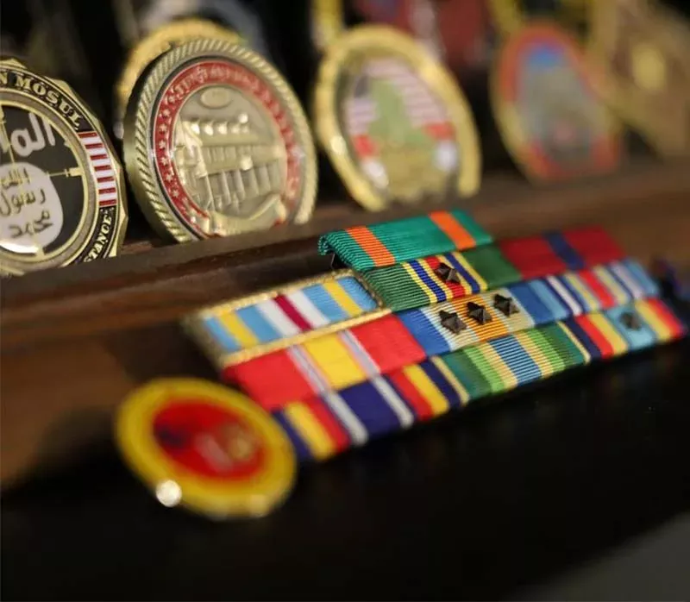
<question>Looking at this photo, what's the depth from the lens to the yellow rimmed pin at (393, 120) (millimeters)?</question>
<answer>293</answer>
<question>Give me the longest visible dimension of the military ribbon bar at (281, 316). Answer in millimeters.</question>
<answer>33</answer>
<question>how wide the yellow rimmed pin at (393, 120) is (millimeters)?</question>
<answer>45</answer>
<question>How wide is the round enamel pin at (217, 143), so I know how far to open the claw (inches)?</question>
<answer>1.6</answer>
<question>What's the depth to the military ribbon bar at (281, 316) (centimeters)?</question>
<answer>22.8</answer>
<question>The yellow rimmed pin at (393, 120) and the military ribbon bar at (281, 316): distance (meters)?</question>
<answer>0.083</answer>
